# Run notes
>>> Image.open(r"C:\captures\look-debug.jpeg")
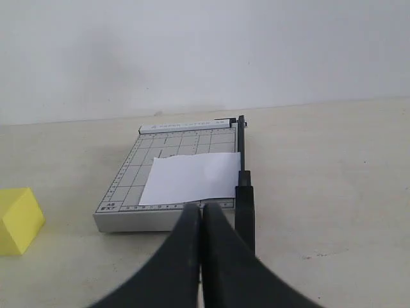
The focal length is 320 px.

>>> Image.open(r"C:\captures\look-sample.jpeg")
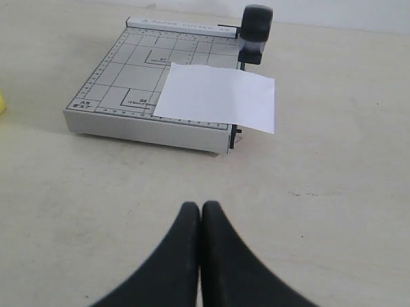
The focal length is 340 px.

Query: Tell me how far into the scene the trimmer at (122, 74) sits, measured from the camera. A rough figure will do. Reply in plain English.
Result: Looks like 16 inches.
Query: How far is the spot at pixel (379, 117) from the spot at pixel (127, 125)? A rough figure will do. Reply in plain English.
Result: The distance is about 12 inches.
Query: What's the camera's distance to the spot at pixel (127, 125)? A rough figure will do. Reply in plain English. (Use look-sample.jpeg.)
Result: The depth is 14 inches.
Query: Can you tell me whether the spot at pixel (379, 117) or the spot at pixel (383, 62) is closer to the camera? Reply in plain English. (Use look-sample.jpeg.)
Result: It looks like the spot at pixel (379, 117) is nearer.
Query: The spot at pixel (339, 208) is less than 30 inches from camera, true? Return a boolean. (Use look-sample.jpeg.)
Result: True
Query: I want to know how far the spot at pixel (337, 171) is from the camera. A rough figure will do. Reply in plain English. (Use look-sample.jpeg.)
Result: The camera is 14 inches from the spot at pixel (337, 171).
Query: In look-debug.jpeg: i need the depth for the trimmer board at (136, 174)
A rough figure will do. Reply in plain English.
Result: Roughly 18 inches.
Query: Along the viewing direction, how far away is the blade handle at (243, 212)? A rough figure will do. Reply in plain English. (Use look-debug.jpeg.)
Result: It's roughly 12 inches from the lens.
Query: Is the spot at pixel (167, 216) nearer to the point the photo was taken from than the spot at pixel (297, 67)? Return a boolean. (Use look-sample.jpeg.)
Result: True
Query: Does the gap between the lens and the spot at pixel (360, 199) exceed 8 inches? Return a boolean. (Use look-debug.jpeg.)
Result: True
